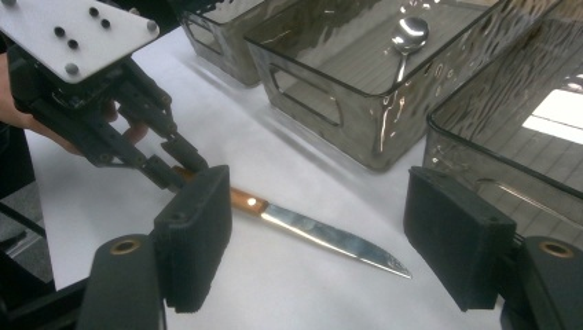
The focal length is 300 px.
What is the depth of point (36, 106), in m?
0.18
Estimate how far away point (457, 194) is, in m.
0.08
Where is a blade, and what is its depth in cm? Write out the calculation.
Pixel: (337, 239)
Endpoints: (264, 211), (403, 265)
Apparent span = sqrt((403 - 264)^2 + (265 - 211)^2) = 149 px
Actual span ≈ 10.4 cm
Depth = focal length * actual span / apparent span = 300 * 10.4 / 149 = 20.9 cm
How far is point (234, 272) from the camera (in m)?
0.21
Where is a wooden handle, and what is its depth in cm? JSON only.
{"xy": [248, 202], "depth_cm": 23.1}
